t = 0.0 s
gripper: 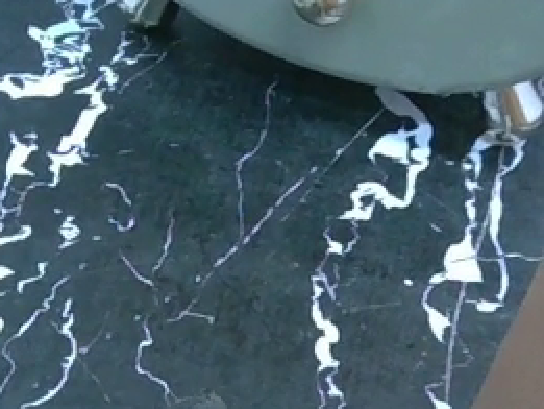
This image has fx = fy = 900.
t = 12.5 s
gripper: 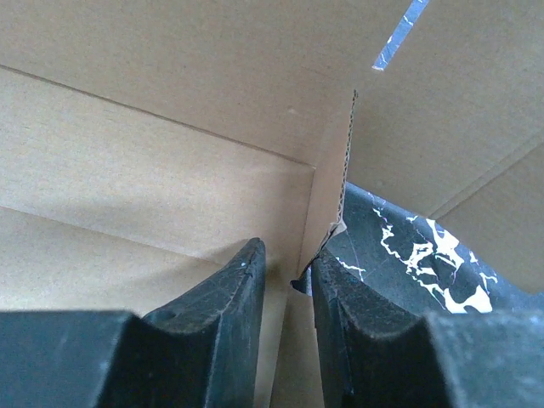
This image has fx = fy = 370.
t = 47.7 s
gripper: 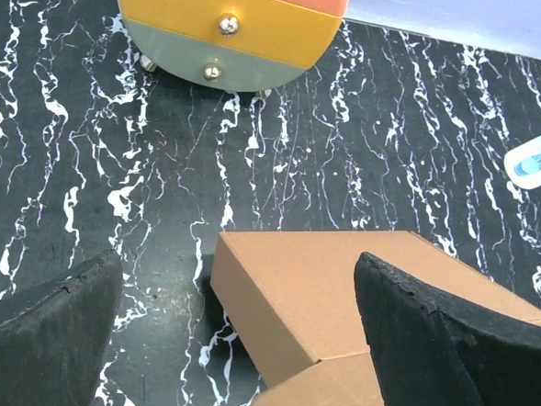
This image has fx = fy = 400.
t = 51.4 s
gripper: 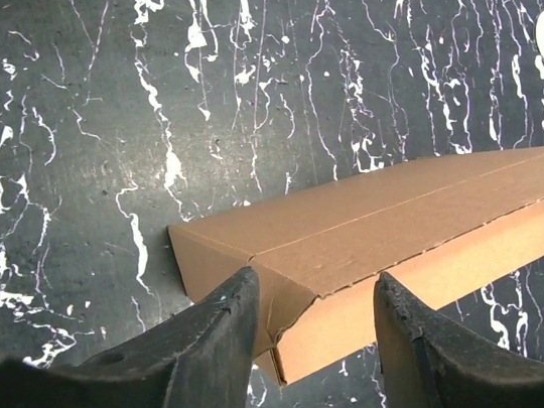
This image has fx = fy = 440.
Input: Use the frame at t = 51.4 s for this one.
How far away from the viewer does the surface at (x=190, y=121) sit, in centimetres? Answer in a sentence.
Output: The distance between the lens and the surface at (x=190, y=121) is 36.4 cm.
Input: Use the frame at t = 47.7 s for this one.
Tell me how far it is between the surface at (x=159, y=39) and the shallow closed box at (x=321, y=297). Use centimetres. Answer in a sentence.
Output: The direct distance between the surface at (x=159, y=39) and the shallow closed box at (x=321, y=297) works out to 32.7 cm.
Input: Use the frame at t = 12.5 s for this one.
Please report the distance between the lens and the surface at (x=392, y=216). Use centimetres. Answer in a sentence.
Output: The surface at (x=392, y=216) lies at roughly 18.1 cm from the camera.
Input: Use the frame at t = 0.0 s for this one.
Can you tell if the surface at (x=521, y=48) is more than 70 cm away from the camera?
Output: no
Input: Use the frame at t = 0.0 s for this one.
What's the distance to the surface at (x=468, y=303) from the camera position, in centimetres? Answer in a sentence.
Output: As far as I can tell, the surface at (x=468, y=303) is 30.3 cm from the camera.
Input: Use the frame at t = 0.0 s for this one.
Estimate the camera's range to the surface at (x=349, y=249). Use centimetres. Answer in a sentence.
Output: Measured from the camera, the surface at (x=349, y=249) is 31.6 cm away.
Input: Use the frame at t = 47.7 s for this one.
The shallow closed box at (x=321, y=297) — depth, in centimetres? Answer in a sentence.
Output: The scene depth at the shallow closed box at (x=321, y=297) is 33.0 cm.
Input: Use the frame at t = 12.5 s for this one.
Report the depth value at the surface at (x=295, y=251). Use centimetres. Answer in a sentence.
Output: Relative to the camera, the surface at (x=295, y=251) sits at a depth of 15.8 cm.
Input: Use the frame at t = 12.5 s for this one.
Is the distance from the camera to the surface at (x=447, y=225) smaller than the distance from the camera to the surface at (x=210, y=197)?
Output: no
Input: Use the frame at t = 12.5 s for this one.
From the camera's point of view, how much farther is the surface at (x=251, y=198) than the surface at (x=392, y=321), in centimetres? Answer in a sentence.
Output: Seen from the camera, the surface at (x=251, y=198) lies further off than the surface at (x=392, y=321) by about 9.2 cm.
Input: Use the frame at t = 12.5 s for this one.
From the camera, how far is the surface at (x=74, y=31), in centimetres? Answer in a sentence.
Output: The distance between the camera and the surface at (x=74, y=31) comes out to 14.2 cm.
